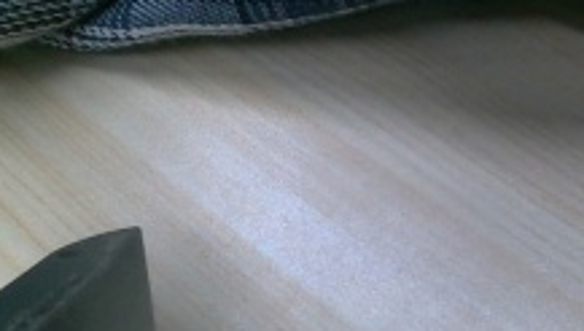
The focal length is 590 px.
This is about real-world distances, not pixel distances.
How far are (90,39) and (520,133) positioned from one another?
9.9cm

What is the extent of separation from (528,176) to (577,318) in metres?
0.029

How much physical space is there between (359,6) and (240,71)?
0.031m

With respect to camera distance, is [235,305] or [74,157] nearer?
[235,305]

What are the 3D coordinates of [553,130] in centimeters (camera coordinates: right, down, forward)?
(5.2, -0.7, 11.1)

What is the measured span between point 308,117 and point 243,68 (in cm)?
2.1

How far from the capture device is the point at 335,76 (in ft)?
0.410

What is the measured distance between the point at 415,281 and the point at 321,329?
1.8cm

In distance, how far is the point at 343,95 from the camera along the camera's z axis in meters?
0.122

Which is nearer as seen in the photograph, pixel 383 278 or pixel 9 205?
pixel 383 278

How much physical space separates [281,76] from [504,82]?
4.7 cm

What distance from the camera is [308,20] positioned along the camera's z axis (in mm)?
138

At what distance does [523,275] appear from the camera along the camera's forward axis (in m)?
0.096

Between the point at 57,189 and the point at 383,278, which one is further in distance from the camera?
the point at 57,189

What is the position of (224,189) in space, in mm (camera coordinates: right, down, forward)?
(-12, 5, 116)

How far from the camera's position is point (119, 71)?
13.9 centimetres

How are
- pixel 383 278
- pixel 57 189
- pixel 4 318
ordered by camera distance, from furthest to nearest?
pixel 57 189 → pixel 383 278 → pixel 4 318

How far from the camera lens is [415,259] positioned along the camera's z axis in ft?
0.328

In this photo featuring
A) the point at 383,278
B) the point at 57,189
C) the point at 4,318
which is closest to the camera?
the point at 4,318

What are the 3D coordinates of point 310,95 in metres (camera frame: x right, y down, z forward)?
(0.004, -0.014, 0.123)

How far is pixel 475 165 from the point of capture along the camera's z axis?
0.109 m

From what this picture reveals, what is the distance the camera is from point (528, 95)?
0.380 ft

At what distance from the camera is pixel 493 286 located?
9.5 cm
